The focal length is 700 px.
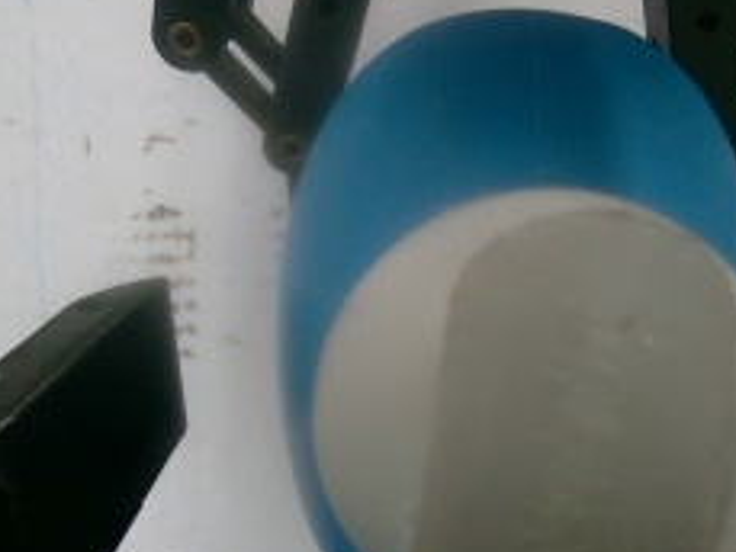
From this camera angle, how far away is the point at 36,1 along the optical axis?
0.327 m

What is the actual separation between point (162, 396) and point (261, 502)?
9.28 inches

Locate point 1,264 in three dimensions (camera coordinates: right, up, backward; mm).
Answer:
(-175, 5, -341)

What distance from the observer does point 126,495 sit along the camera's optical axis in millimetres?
105

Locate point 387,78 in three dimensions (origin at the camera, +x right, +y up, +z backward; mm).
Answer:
(2, 18, -65)

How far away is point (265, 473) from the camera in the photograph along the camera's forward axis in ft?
1.086

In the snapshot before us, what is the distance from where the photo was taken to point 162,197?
1.072 feet

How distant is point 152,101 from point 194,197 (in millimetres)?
48

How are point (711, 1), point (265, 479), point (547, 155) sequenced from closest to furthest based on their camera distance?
point (547, 155)
point (711, 1)
point (265, 479)

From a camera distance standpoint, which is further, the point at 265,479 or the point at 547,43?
the point at 265,479

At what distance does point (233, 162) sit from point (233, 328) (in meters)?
0.077

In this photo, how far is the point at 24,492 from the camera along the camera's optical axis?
0.266 feet

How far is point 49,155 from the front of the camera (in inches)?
13.11

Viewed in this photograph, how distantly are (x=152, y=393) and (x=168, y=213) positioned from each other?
22.8 centimetres

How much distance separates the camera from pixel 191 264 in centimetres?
32.8

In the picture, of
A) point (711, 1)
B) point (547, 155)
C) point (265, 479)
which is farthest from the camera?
point (265, 479)

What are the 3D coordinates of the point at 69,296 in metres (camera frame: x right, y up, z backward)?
(-0.141, -0.010, -0.338)

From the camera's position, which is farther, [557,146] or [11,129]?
[11,129]

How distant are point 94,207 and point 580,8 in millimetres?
236

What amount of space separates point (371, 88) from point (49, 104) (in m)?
0.310

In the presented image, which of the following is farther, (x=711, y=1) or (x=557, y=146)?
(x=711, y=1)

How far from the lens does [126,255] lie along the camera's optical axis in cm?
33.2

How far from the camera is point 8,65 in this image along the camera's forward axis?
0.332 metres
